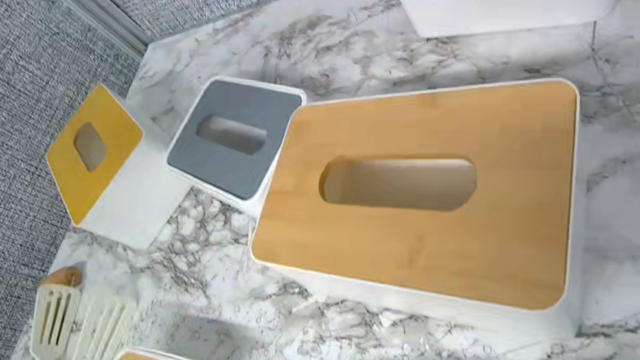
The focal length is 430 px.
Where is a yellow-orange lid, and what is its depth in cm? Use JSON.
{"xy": [102, 114], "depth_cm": 58.5}
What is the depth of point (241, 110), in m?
0.490
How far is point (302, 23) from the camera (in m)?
0.602
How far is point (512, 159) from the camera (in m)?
0.250
